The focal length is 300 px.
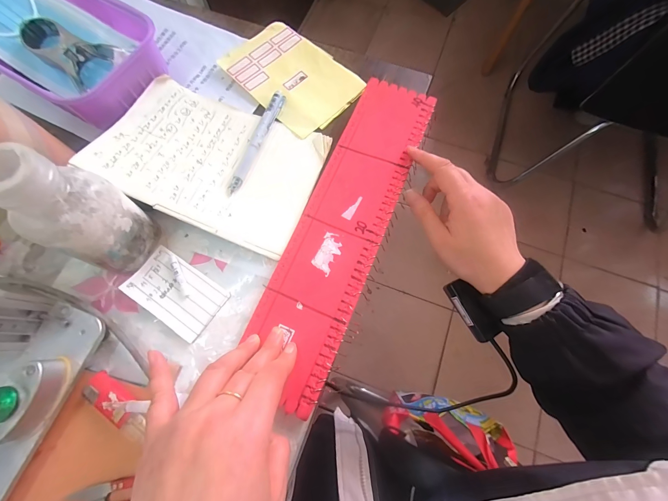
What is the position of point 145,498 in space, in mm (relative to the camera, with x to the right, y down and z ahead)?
(-103, 136, 162)

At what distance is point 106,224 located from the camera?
23.0cm

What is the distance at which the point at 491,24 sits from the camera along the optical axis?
46.37 inches

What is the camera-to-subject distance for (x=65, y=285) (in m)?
0.286

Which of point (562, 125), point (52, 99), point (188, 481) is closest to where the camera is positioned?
point (188, 481)

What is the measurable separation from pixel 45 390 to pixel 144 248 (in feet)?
0.420

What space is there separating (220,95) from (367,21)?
1237 millimetres

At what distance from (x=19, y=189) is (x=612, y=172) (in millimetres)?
1851

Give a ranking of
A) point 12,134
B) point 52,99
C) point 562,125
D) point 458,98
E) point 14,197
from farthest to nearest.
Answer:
point 458,98 > point 562,125 > point 52,99 > point 12,134 > point 14,197

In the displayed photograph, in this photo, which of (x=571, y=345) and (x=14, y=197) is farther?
(x=571, y=345)

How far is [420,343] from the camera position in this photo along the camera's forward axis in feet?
3.053

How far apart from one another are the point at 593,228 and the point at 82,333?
1410 mm

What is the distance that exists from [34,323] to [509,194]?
3.771 feet

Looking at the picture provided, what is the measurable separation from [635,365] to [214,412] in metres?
0.311

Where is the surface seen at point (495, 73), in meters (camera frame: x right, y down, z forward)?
(0.628, -0.689, 1.148)

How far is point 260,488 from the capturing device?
0.548ft

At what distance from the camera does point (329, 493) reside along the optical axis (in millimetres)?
325

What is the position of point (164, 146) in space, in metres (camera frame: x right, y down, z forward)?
(-0.175, -0.107, 0.304)

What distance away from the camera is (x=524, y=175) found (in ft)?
3.003

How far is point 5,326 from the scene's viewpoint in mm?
226

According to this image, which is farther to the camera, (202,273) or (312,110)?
(312,110)

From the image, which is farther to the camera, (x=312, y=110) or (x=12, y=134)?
(x=312, y=110)

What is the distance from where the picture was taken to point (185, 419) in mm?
179
